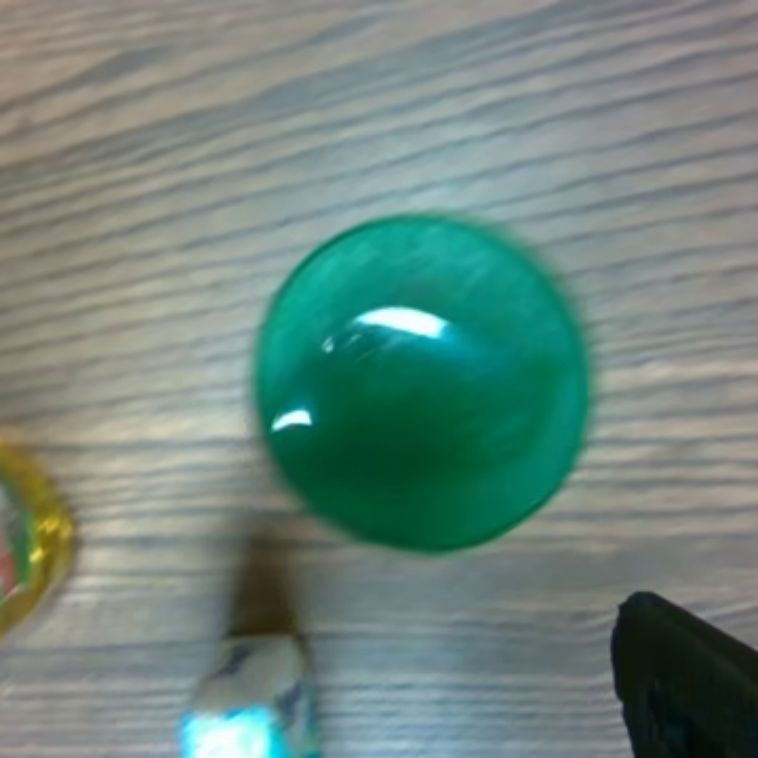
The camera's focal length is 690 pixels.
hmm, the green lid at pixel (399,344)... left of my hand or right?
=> right
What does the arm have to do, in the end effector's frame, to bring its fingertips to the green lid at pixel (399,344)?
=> 1.6 centimeters right, 2.3 centimeters up, 4.7 centimeters forward.
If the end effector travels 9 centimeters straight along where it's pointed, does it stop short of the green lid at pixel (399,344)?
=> No.
